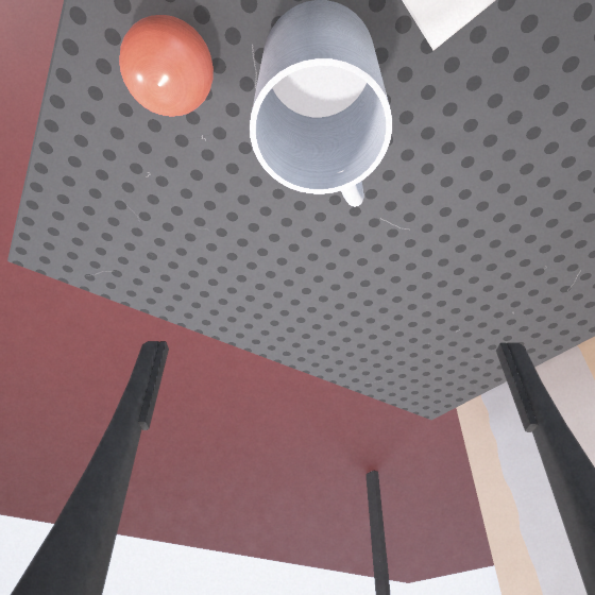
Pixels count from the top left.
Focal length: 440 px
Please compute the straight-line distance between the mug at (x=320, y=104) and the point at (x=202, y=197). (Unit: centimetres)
~13.0 cm
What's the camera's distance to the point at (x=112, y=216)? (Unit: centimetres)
~40.1 cm
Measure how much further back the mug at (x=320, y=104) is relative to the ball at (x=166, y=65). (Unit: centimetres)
~6.5 cm
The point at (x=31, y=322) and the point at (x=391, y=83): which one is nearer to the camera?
the point at (x=391, y=83)
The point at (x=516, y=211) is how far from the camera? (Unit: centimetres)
~38.8 cm
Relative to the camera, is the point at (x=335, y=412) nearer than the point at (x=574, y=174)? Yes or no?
no
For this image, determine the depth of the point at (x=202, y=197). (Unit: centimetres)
~38.3 cm
